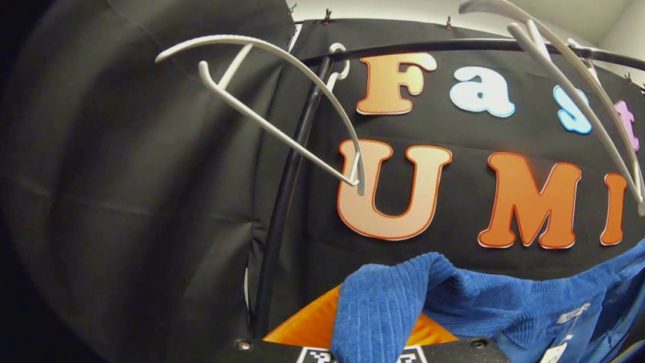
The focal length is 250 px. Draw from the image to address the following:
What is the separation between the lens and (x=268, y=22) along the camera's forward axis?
0.747 metres

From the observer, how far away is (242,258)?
0.681m

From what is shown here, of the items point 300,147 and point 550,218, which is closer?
point 300,147

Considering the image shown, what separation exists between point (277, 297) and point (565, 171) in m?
1.005

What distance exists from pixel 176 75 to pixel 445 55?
869 millimetres

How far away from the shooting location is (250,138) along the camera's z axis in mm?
759

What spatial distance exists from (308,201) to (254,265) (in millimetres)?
290

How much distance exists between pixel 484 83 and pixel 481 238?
1.883 feet

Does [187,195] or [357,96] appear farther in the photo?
[357,96]

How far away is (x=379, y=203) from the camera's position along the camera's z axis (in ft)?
2.084

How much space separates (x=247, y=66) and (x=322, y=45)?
38.2 centimetres

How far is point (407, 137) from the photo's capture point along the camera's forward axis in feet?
2.155

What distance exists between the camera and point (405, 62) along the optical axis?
28.55 inches

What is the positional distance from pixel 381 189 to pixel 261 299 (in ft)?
1.580

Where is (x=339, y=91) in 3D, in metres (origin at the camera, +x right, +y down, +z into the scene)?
(0.050, -0.330, 0.750)

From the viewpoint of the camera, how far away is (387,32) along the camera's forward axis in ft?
2.719

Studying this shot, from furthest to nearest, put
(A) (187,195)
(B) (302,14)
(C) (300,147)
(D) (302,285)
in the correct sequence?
1. (B) (302,14)
2. (D) (302,285)
3. (A) (187,195)
4. (C) (300,147)

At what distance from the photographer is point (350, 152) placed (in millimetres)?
689

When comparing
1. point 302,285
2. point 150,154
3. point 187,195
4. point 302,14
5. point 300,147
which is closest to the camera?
point 300,147

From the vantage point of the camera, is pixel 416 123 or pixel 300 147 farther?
pixel 416 123

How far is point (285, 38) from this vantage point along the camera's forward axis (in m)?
0.884

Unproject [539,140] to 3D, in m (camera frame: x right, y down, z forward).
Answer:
(0.663, -0.132, 0.532)

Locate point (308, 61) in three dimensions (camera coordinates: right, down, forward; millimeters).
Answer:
(-29, -212, 347)
